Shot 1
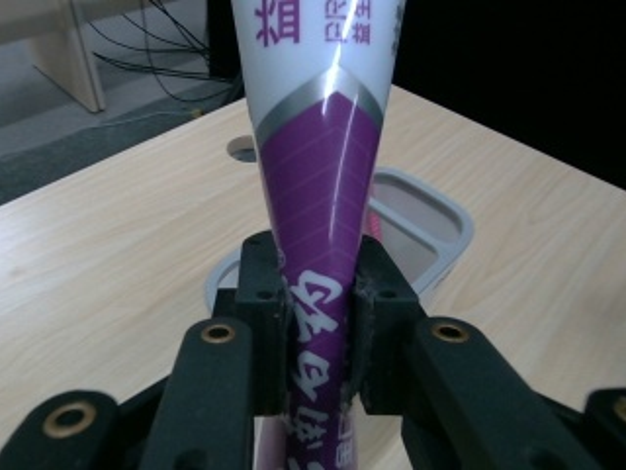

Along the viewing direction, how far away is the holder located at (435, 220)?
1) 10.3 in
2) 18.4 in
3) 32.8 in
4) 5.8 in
1) 10.3 in
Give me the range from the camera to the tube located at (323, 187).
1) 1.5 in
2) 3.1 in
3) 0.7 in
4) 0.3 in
2) 3.1 in
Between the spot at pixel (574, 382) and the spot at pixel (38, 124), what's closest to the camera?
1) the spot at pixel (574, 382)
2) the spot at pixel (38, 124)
1) the spot at pixel (574, 382)
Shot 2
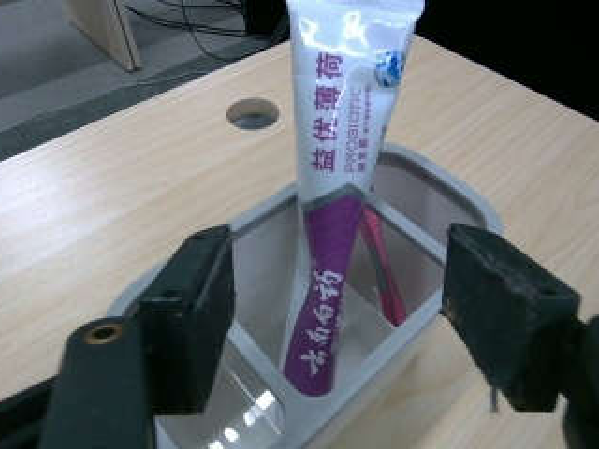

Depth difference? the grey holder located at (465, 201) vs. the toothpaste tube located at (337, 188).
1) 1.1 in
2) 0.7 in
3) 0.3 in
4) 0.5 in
1) 1.1 in
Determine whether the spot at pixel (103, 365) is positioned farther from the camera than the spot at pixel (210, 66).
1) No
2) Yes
1) No
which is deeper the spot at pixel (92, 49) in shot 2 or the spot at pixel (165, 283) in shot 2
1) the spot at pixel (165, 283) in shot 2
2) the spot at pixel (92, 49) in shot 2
2) the spot at pixel (92, 49) in shot 2
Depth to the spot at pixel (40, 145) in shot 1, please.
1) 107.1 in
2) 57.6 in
2) 57.6 in
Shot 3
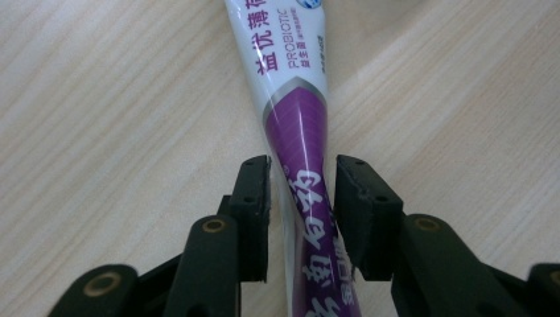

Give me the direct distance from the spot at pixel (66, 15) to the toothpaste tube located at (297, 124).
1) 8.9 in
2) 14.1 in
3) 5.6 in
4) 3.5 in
3) 5.6 in
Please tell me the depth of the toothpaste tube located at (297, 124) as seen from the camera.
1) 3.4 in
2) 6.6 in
1) 3.4 in
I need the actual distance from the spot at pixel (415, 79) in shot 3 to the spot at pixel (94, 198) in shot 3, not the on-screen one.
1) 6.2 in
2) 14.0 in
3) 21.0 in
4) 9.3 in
1) 6.2 in
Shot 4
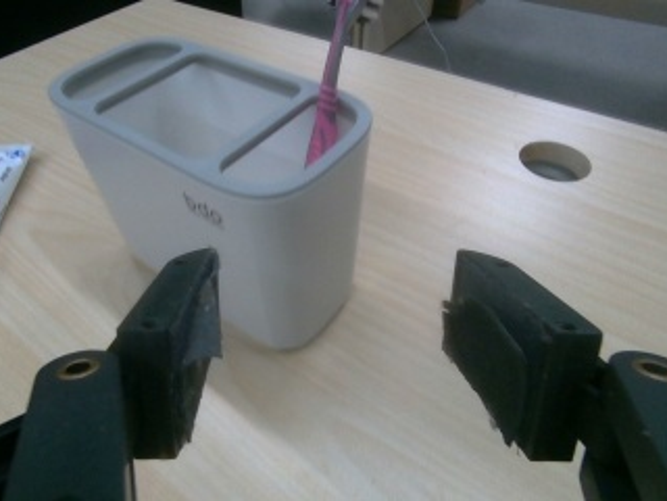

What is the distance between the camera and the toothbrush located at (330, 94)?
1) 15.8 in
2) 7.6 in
2) 7.6 in
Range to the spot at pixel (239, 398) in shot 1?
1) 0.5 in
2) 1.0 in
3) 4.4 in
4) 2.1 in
4) 2.1 in
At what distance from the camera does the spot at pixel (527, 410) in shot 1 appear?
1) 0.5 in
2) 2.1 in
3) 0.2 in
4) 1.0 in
2) 2.1 in
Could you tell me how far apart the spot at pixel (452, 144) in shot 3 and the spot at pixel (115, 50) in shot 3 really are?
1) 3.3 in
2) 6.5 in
2) 6.5 in
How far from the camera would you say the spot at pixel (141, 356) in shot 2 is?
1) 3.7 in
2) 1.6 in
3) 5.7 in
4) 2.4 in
4) 2.4 in
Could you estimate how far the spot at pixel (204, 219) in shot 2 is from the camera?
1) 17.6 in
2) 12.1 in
2) 12.1 in
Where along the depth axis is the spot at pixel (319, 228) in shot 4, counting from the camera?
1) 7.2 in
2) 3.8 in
1) 7.2 in
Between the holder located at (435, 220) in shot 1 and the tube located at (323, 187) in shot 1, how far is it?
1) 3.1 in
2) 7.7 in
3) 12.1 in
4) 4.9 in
2) 7.7 in
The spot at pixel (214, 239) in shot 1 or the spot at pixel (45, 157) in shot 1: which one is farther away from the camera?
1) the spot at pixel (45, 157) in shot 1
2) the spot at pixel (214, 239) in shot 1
1) the spot at pixel (45, 157) in shot 1
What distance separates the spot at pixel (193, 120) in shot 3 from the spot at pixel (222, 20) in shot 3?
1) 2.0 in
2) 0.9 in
1) 2.0 in
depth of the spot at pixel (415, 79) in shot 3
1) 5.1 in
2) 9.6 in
1) 5.1 in
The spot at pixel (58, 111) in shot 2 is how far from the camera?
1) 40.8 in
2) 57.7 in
2) 57.7 in
